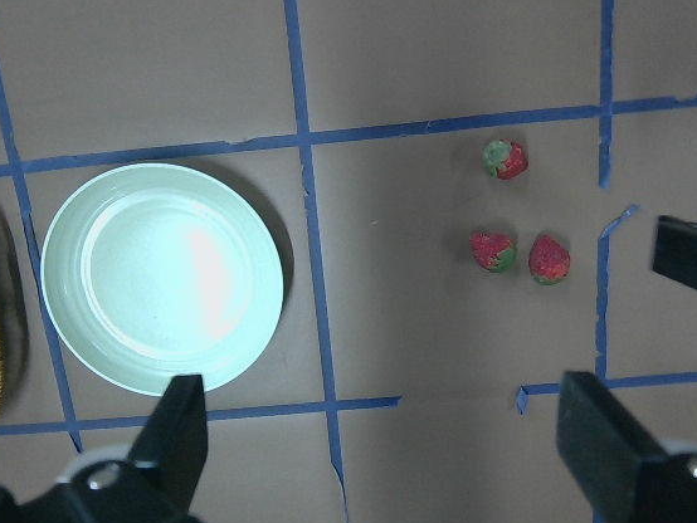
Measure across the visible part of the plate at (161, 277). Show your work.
Actual size ≈ 19.5 cm
Edges: (43, 291), (279, 264)
Size in the image = sqrt((279 - 43)^2 + (291 - 264)^2) = 238 px
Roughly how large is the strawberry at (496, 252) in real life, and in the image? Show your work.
Actual size ≈ 3.4 cm
Edges: (472, 250), (514, 254)
Size in the image = sqrt((514 - 472)^2 + (254 - 250)^2) = 42 px
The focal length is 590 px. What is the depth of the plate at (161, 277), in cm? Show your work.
Distance = focal length * actual size / size in the image = 590 * 19.5 / 238 = 48.3 cm
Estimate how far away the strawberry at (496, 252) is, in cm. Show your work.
Distance = focal length * actual size / size in the image = 590 * 3.4 / 42 = 47.8 cm
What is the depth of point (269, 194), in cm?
48.2
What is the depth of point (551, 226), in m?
0.484
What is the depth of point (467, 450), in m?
0.534
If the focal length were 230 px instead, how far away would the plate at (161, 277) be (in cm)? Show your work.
Distance = focal length * actual size / size in the image = 230 * 19.5 / 238 = 18.8 cm
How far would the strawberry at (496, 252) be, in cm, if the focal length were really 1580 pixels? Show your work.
Distance = focal length * actual size / size in the image = 1580 * 3.4 / 42 = 127.9 cm
